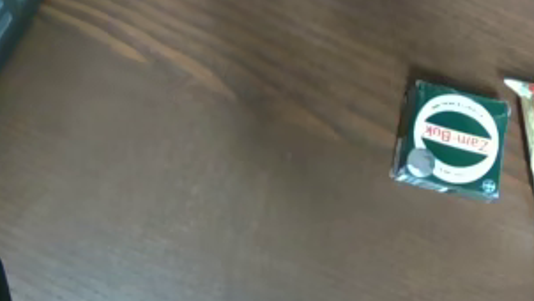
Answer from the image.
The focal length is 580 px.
Q: Looking at the green packet, how wide is it?
A: 0.063 metres.
